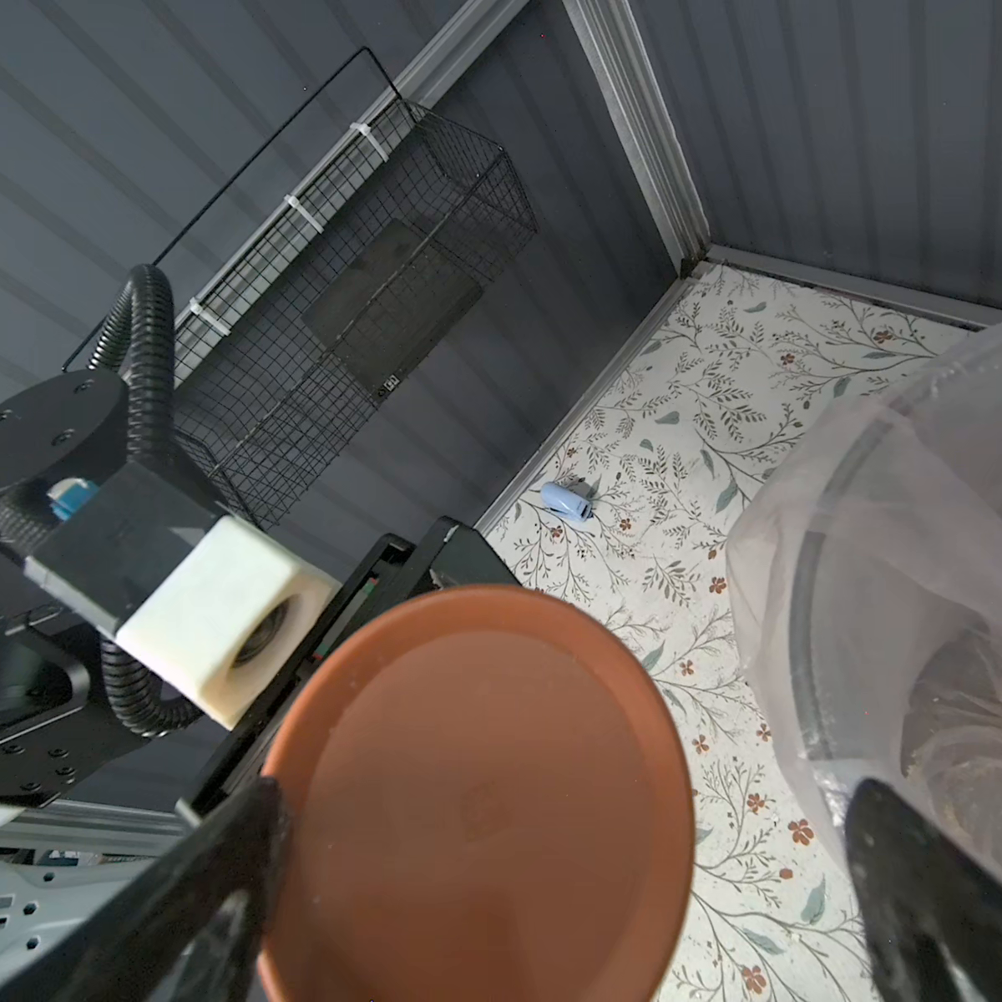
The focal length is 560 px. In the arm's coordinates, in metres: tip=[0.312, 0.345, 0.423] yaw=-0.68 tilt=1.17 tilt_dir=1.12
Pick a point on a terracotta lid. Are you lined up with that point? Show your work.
Terracotta lid: at (475, 763)
Spot straight below the gripper: (593, 819)
Offset right in the image ≈ -0.016 m
Offset up in the image ≈ 0.007 m
Image right, in the arm's axes = (cos(yaw), sin(yaw)) = (cos(-0.68), sin(-0.68)) = (0.778, -0.629)
Image up, in the arm's axes = (-sin(yaw), cos(yaw)) = (0.629, 0.778)
Move = offset right × image right + offset up × image up = -0.016 × (0.778, -0.629) + 0.007 × (0.629, 0.778) = (-0.008, 0.016) m
Target = tip + move = (0.312, 0.345) + (-0.008, 0.016) = (0.304, 0.361) m
Length of the move = √((-0.008)² + 0.016²) = 0.018 m
Lined up (within 0.02 m)? 0.018 < 0.02, so yes
